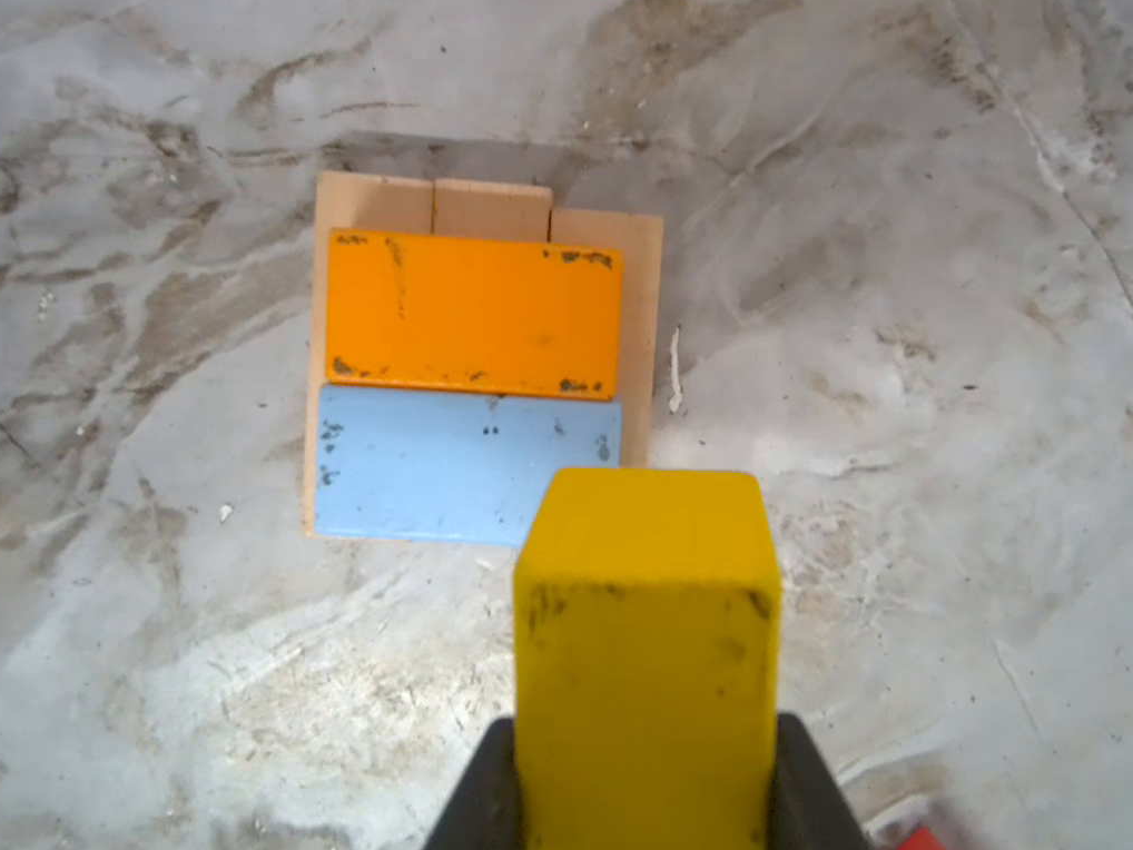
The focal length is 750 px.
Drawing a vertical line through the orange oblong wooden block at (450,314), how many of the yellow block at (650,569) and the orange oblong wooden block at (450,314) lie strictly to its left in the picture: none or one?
None

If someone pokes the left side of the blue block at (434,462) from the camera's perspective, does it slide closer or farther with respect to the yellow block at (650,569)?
Closer

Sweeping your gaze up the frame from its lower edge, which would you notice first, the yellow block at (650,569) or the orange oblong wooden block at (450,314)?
The yellow block

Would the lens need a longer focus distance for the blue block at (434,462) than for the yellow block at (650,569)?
Yes

